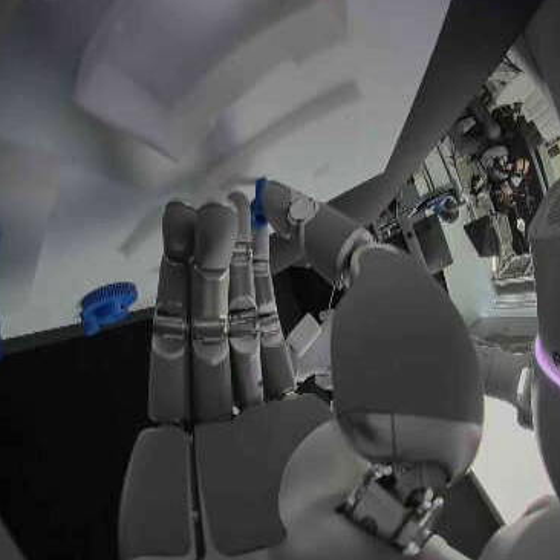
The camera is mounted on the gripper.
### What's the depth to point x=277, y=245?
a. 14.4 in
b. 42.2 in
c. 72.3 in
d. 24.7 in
a.

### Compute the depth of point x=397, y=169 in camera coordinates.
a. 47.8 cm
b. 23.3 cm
b.

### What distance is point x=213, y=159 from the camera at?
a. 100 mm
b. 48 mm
a.

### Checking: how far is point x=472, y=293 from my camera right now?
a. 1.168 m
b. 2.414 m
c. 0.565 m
b.

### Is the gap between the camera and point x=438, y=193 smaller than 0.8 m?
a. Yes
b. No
b.

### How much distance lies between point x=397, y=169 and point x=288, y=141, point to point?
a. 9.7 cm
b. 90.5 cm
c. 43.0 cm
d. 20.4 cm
d.

